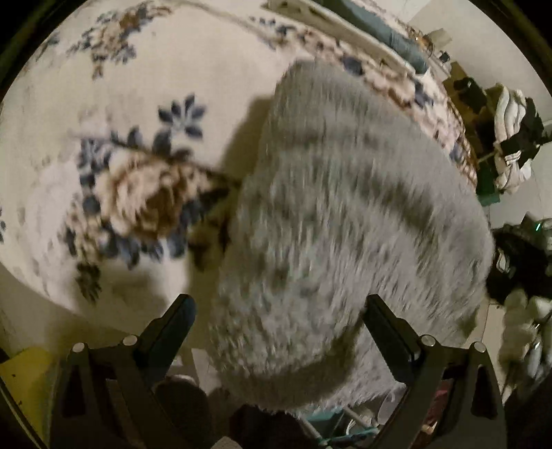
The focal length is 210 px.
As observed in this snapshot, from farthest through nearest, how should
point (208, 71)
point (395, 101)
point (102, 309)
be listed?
point (395, 101), point (208, 71), point (102, 309)

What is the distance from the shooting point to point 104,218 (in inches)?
5.96

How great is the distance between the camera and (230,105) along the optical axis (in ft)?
0.586

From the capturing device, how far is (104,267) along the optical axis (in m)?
0.147

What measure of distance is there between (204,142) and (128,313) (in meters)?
0.176

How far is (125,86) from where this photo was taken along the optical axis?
0.460 ft

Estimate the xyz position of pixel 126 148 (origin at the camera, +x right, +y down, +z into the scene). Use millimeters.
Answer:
(-152, -87, 161)

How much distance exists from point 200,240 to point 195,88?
0.156 metres

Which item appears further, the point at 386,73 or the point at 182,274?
the point at 386,73

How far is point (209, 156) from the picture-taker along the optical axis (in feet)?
0.593

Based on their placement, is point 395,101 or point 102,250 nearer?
point 102,250

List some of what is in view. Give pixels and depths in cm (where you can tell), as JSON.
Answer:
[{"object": "floral blanket", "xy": [172, 69], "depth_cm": 15.6}, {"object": "rack", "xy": [510, 137]}, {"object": "fluffy grey towel", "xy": [345, 207]}]

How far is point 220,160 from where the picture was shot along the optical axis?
0.603 feet

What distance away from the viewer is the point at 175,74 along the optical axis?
0.519ft

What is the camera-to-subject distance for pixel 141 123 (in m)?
0.156

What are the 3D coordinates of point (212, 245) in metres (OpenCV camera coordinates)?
(-0.059, 0.010, 0.188)

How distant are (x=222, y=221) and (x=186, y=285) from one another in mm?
68

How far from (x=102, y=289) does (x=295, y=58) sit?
1.121ft
